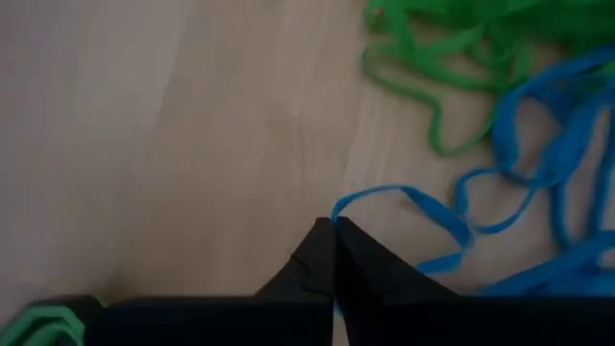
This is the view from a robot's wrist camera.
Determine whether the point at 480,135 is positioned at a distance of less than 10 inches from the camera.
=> yes
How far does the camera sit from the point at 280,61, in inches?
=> I'd say 5.5 inches.
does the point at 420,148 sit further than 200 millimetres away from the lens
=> no
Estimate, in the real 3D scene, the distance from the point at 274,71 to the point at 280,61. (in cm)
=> Around 0.6 centimetres.
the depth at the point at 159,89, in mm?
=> Estimated at 139 millimetres.
